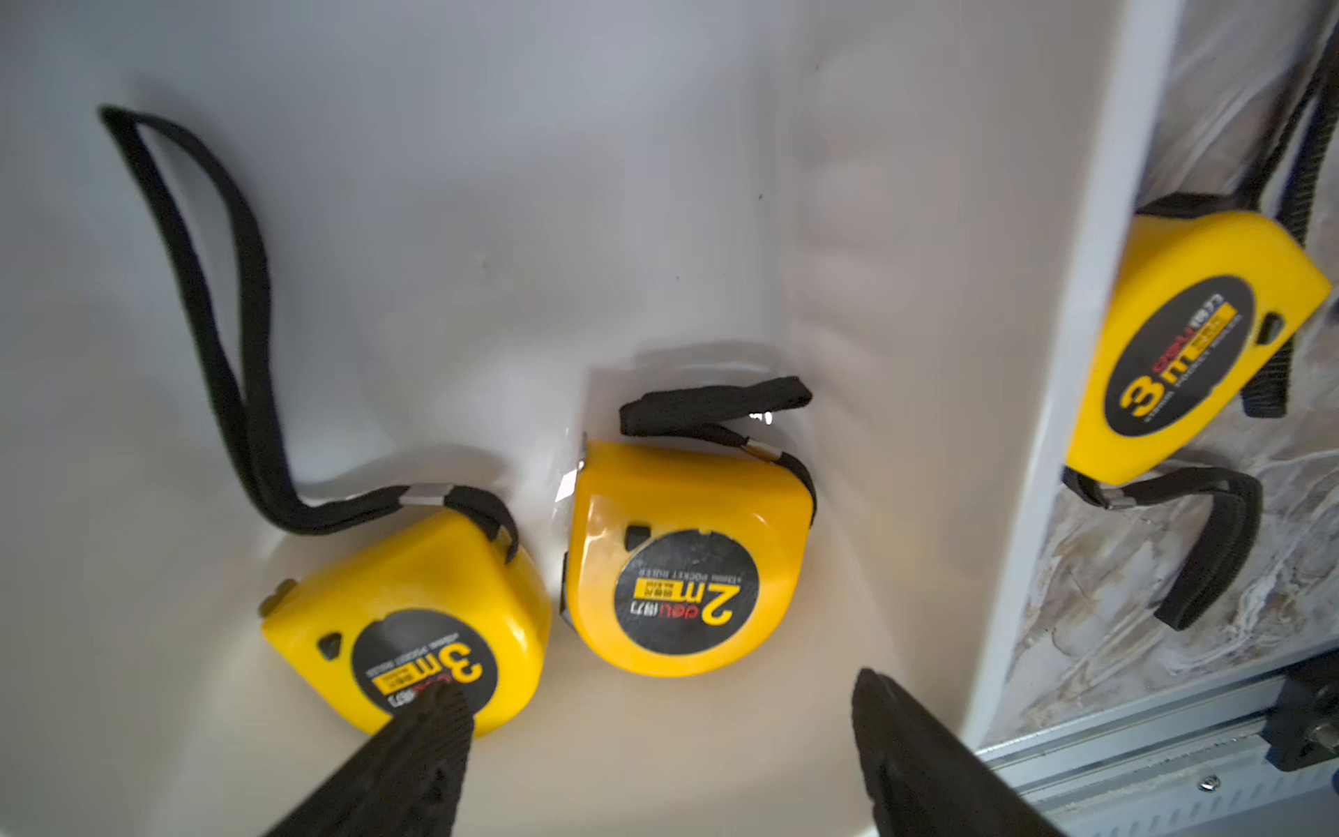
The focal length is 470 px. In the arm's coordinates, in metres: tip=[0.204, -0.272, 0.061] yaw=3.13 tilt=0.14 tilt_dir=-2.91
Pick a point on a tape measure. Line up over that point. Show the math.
Tape measure: at (690, 527)
Where the gripper would land: (650, 619)
Error right in the image ≈ 0.010 m
Error up in the image ≈ 0.024 m
Image right, in the arm's axes = (cos(yaw), sin(yaw)) = (cos(3.13), sin(3.13)) = (-1.000, 0.012)
Image up, in the arm's axes = (-sin(yaw), cos(yaw)) = (-0.012, -1.000)
Move = error right * image right + error up * image up = 0.010 * (-1.000, 0.012) + 0.024 * (-0.012, -1.000) = (-0.010, -0.024) m
Goal = tip + move = (0.204, -0.272) + (-0.010, -0.024) = (0.194, -0.296) m
Length of the move = sqrt((-0.010)^2 + (-0.024)^2) = 0.026 m
Lined up to begin with (within 0.02 m)? 0.026 >= 0.02, so no
